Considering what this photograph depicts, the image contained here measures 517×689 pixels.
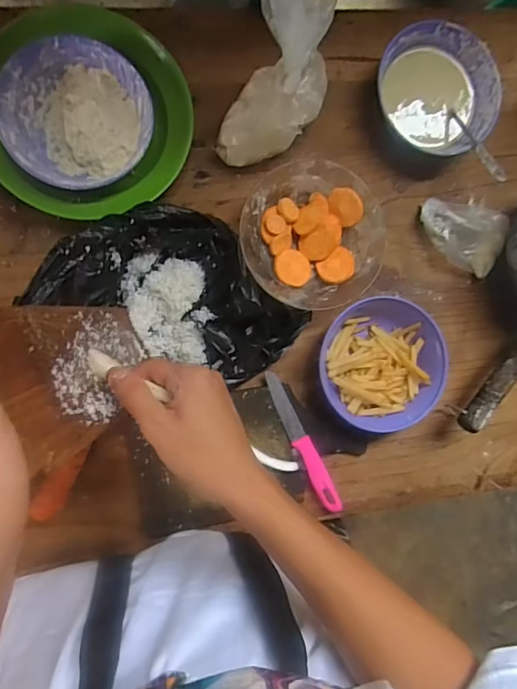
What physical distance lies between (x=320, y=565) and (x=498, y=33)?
0.739 m

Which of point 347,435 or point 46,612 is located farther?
point 347,435

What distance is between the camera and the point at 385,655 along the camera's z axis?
316 millimetres

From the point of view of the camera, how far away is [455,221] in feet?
1.959

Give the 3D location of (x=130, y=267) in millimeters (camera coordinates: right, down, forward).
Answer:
(-140, -84, 536)

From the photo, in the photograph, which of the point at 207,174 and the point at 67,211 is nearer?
the point at 67,211

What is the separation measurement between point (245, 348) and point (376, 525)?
1283 mm

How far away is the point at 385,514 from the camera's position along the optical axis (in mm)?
1609

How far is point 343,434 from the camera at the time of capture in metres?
0.592

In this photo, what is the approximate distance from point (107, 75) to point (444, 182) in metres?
0.426

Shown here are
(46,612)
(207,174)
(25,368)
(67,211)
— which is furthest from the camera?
(207,174)

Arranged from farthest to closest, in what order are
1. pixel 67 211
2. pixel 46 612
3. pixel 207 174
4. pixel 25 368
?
pixel 207 174 → pixel 67 211 → pixel 46 612 → pixel 25 368

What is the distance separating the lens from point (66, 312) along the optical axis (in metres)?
0.367

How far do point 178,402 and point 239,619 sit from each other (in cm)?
17.2

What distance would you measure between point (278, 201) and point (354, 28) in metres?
0.272

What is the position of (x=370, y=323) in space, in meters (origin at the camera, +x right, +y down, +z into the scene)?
(0.136, -0.026, 0.596)

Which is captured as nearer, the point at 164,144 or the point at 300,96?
the point at 300,96

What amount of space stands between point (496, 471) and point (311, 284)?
35.2 centimetres

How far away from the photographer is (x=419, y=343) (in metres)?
0.589

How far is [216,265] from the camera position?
544 mm

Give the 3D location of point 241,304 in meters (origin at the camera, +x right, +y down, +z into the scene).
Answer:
(-0.018, -0.041, 0.508)

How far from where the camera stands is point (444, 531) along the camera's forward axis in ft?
5.515

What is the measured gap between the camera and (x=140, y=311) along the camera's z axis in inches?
20.95
